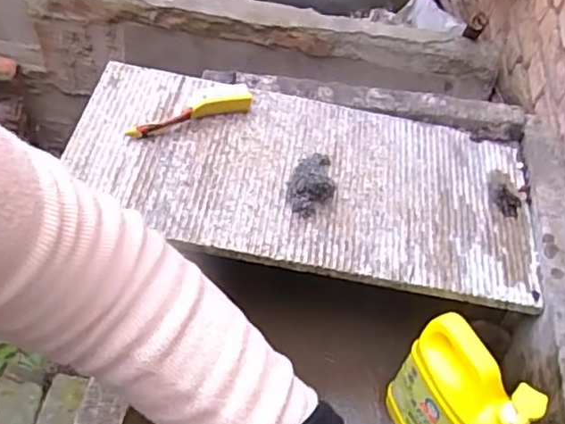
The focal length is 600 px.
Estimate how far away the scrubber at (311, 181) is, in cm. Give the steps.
Edge pixels: (310, 154), (310, 216)
Physical size ≈ 7.7 cm
Size in pixels = 216 - 154 = 62 px
Distance = focal length · physical size / size in pixels = 600 · 7.7 / 62 = 74.5 cm
